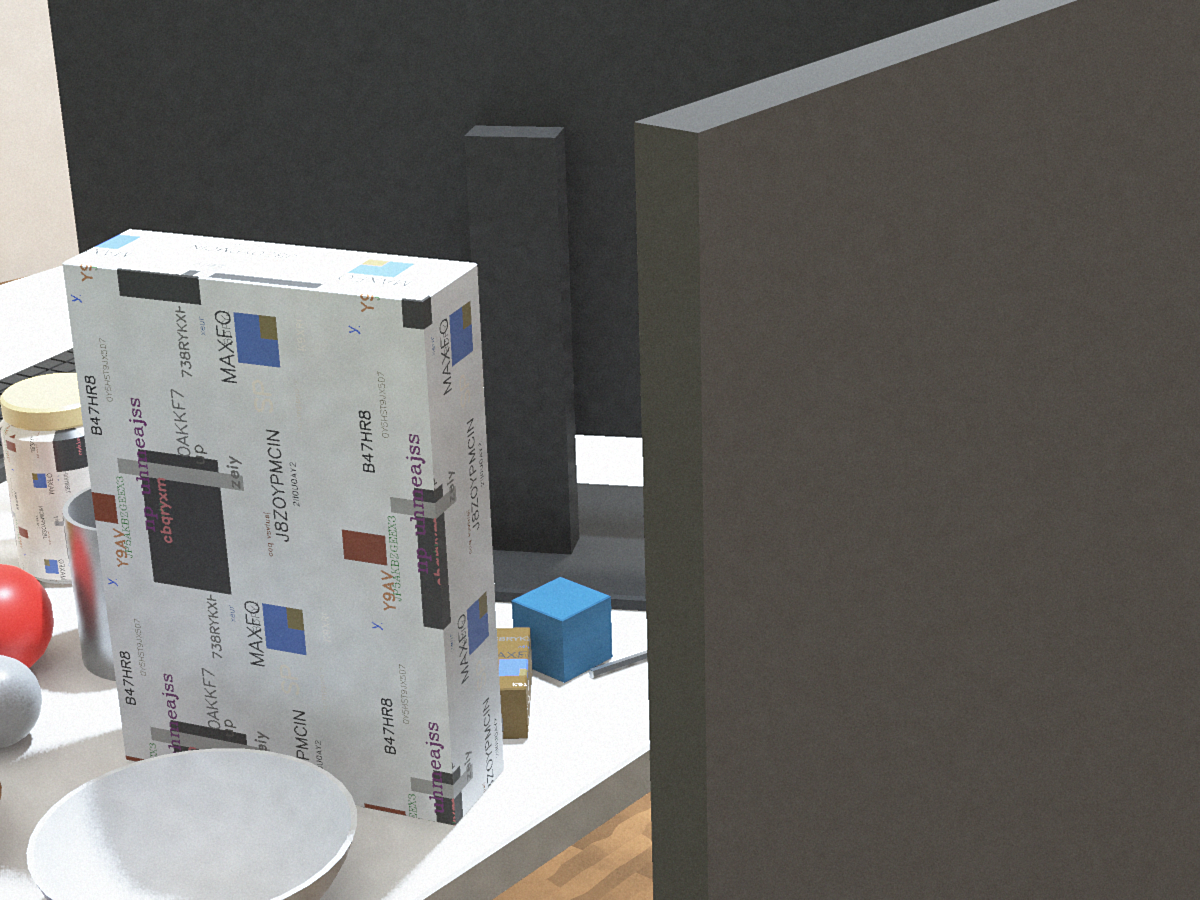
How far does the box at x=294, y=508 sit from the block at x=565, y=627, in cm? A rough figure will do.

A string stretched from the block at x=565, y=627 to the box at x=294, y=508 would measure 22 centimetres.

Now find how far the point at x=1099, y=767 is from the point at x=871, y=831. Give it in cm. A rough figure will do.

The Euclidean distance from the point at x=871, y=831 to the point at x=1099, y=767 measures 17 centimetres.

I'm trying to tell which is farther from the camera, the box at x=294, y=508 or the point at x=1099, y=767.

Comparing the box at x=294, y=508 with the point at x=1099, y=767, the object at greater depth is the box at x=294, y=508.

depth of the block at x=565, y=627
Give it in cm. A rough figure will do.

Along the camera's viewing axis, the block at x=565, y=627 is 125 centimetres out.

